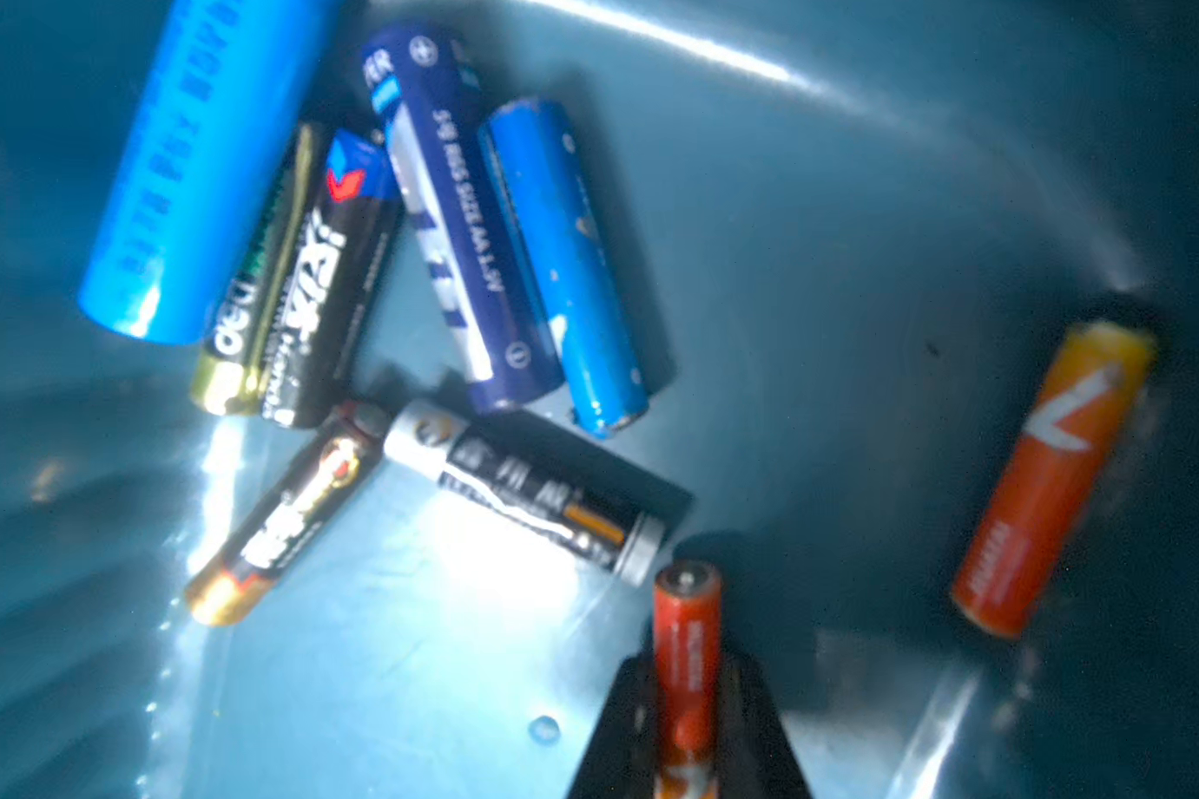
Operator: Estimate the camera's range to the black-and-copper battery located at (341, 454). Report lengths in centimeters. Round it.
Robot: 9 cm.
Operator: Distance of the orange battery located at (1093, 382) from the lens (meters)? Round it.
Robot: 0.08 m.
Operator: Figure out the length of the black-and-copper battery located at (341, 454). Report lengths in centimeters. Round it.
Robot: 4 cm.
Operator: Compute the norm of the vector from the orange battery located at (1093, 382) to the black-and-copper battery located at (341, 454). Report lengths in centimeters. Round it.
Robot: 11 cm.
